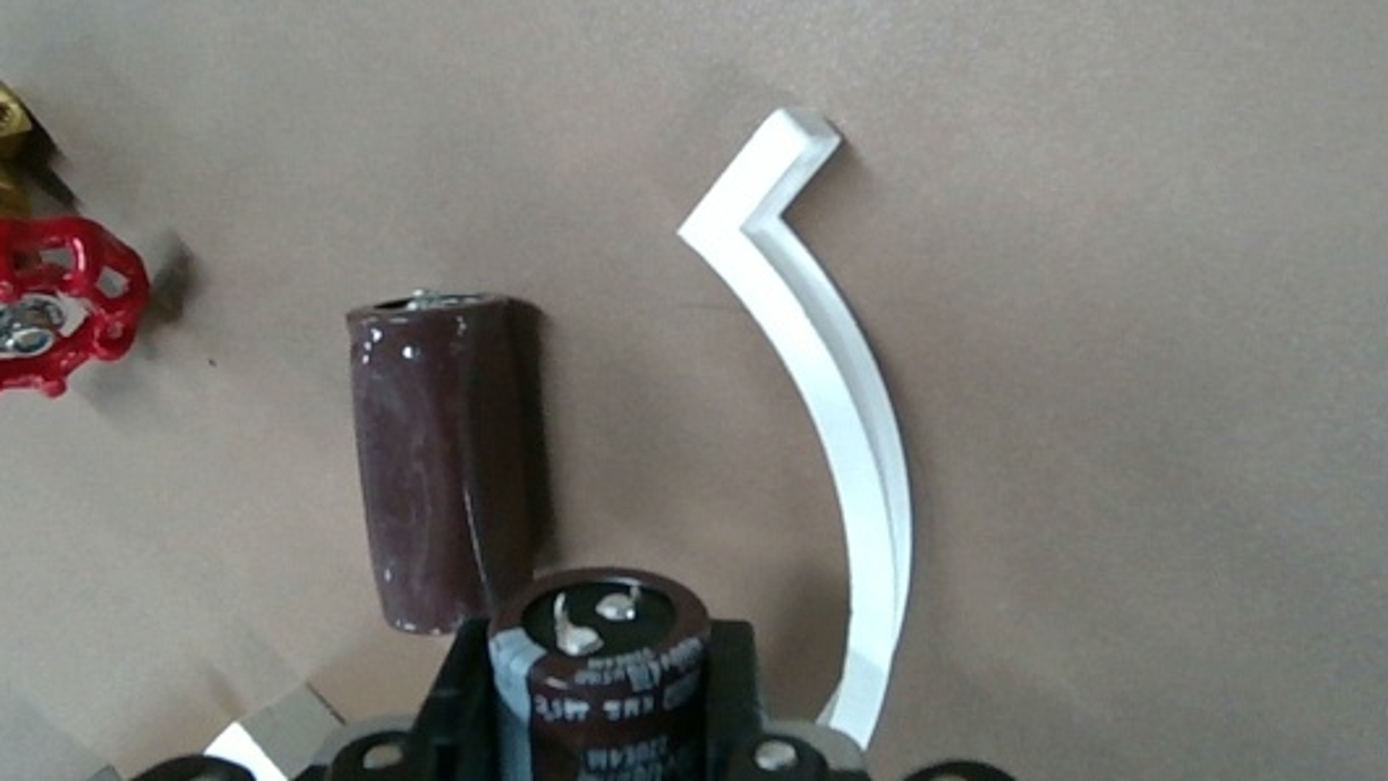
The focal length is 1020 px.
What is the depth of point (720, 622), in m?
0.160
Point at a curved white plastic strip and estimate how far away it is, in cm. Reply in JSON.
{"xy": [738, 228], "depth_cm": 15.9}
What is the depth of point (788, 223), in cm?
18.1
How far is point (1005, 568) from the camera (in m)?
0.178
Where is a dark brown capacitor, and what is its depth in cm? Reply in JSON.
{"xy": [435, 372], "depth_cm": 18.1}
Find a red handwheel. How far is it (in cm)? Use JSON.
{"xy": [22, 299], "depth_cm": 20.1}
